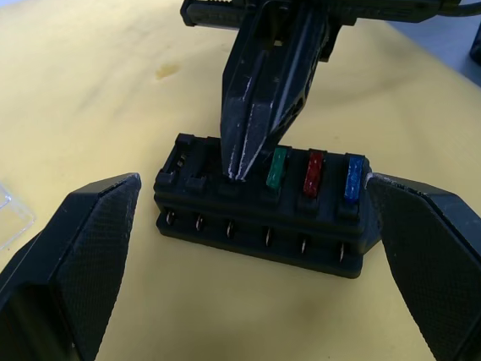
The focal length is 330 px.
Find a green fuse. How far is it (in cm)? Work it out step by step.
Location: (276, 168)
Edge pixels: (272, 188), (282, 147)
Apparent size = sqrt((282 - 272)**2 + (188 - 147)**2) = 42 px
True size ~ 1.8 cm
Distance = focal length * true size / apparent size = 330 * 1.8 / 42 = 14.1 cm
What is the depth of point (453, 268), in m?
0.064
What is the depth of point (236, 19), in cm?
15.7
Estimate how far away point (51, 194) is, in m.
0.191
